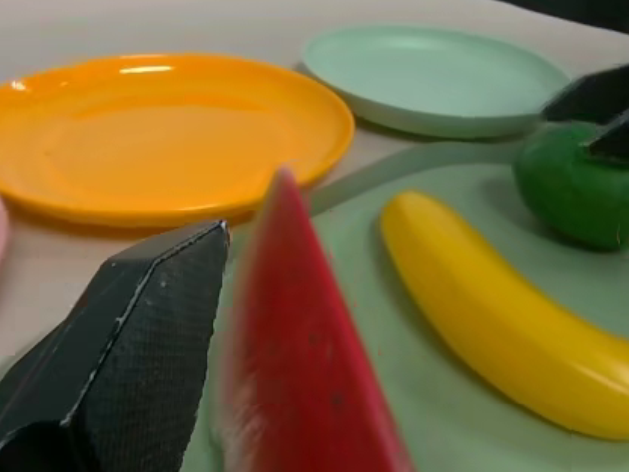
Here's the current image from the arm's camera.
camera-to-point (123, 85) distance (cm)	38.3
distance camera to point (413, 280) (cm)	22.0
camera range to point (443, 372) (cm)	21.1
